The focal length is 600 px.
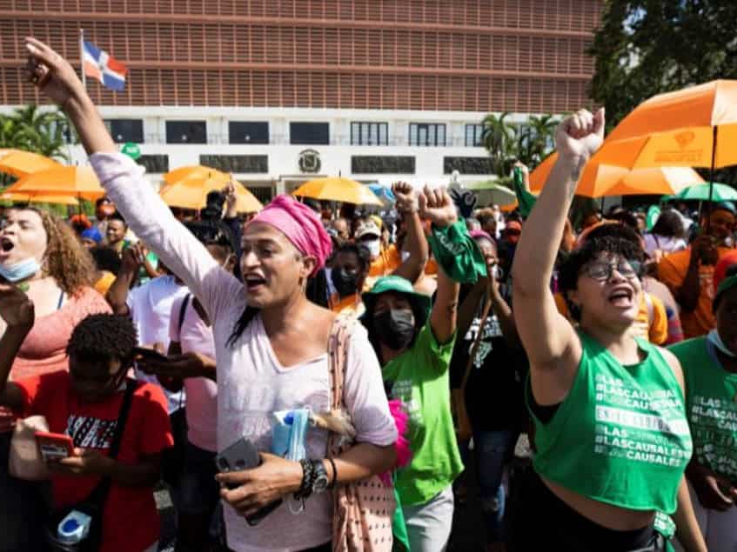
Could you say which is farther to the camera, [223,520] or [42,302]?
[42,302]

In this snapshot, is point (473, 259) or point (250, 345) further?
point (473, 259)

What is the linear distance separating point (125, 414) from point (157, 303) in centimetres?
150

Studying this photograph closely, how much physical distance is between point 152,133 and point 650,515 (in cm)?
4732

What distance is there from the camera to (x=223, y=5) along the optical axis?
4445 centimetres

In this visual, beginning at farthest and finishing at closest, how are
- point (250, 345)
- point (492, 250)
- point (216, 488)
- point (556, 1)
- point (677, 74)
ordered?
point (556, 1), point (677, 74), point (492, 250), point (216, 488), point (250, 345)

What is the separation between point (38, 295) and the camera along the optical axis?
8.72 feet

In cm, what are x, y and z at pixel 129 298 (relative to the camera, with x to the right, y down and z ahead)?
(-159, 15, 399)

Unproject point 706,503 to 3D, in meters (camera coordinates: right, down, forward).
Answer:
(1.36, 0.92, 2.41)

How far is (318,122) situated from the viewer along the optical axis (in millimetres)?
46785

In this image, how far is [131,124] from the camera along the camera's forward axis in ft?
146

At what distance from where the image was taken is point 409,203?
100 inches

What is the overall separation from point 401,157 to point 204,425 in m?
46.0

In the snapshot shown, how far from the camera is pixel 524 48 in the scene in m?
48.5

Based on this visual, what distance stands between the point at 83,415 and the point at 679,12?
2181 cm

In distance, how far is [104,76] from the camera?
47.1 ft

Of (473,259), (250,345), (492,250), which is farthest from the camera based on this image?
(492,250)

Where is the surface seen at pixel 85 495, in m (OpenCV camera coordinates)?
(-1.08, 0.83, 2.29)

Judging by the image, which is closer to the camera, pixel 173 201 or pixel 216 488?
pixel 216 488

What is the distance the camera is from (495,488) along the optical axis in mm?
3517

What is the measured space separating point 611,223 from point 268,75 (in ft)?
152

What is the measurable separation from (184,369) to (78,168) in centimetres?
598

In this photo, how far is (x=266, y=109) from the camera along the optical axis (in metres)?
45.5
